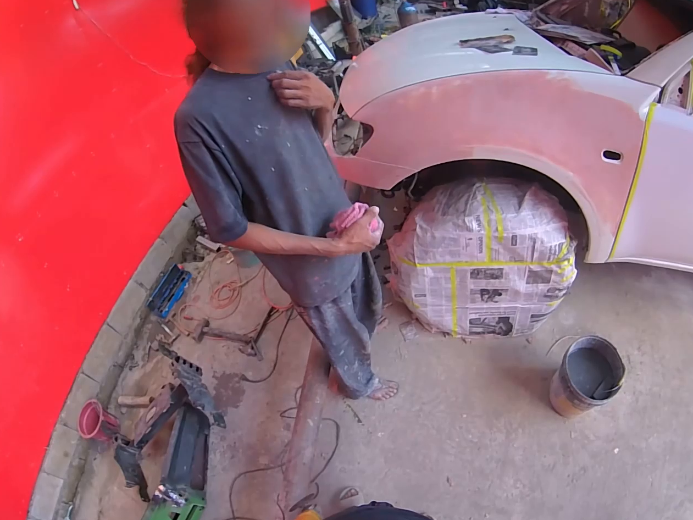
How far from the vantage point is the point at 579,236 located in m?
1.206

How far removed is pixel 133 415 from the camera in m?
1.688

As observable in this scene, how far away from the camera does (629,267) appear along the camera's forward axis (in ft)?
5.138

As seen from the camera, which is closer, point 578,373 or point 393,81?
point 393,81

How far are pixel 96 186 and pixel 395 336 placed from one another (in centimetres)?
215.3

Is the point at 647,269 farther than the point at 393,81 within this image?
Yes

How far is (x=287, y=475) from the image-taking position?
44.63 inches

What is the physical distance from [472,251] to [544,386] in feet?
2.615

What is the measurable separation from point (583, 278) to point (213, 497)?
2.376 metres

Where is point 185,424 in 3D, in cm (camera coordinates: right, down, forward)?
(-84.1, 84.3, 145.6)

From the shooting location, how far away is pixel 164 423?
150.6 cm

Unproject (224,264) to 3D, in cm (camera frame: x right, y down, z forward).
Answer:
(-93.5, 1.9, 247.2)

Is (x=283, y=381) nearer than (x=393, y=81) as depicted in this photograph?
No

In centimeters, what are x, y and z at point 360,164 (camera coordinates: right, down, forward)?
(5.1, -34.3, 117.6)

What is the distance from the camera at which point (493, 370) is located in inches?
58.57

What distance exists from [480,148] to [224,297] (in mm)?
1943

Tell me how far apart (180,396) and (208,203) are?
1261 millimetres

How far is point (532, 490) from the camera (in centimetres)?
102.1

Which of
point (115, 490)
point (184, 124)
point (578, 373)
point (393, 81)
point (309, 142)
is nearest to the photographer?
point (184, 124)

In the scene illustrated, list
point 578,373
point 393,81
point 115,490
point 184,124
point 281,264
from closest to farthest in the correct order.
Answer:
point 184,124 < point 281,264 < point 393,81 < point 578,373 < point 115,490

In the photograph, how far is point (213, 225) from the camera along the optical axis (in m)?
0.707

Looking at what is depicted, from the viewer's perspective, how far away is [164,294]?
7.788 feet

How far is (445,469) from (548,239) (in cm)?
105.4
